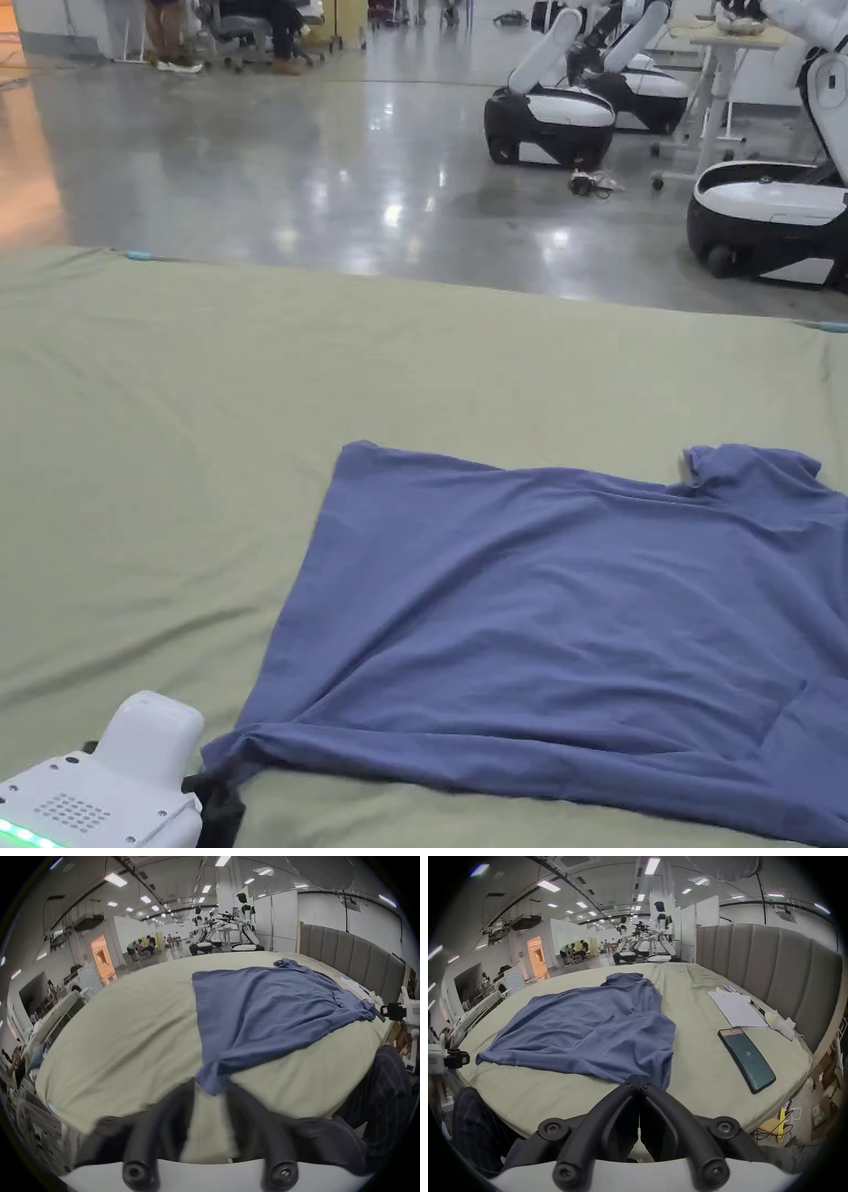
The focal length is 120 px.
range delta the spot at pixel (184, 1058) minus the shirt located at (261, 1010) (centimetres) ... -6
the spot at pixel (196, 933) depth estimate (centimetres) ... 324
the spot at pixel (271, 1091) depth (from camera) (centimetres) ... 15
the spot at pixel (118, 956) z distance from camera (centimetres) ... 498
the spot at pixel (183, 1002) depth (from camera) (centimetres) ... 35
